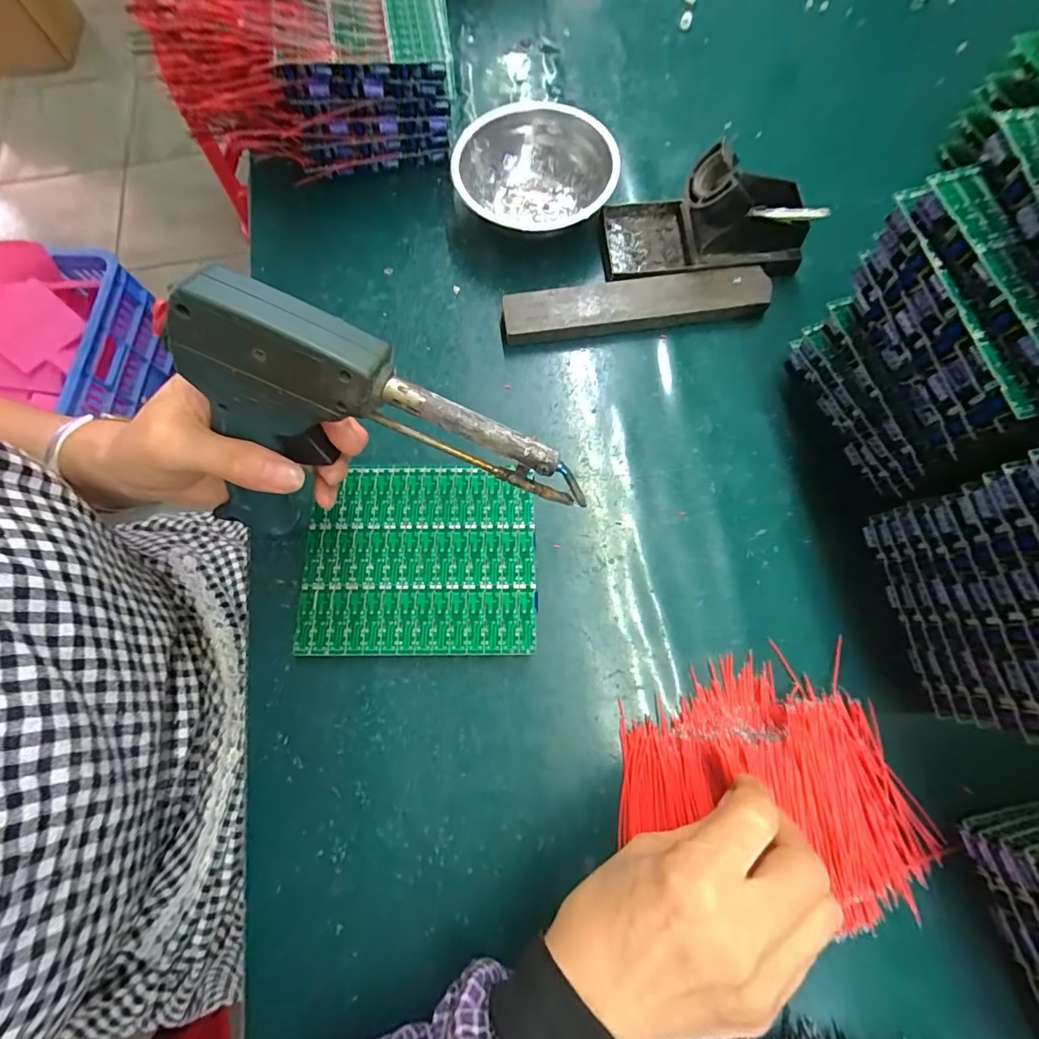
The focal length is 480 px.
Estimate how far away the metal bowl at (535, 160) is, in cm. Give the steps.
Opposite edges: (450, 167), (621, 167)
Physical size ≈ 14.0 cm
Size in pixels = 621 - 450 = 171 px
Depth = focal length · physical size / size in pixels = 480 · 14.0 / 171 = 39.3 cm
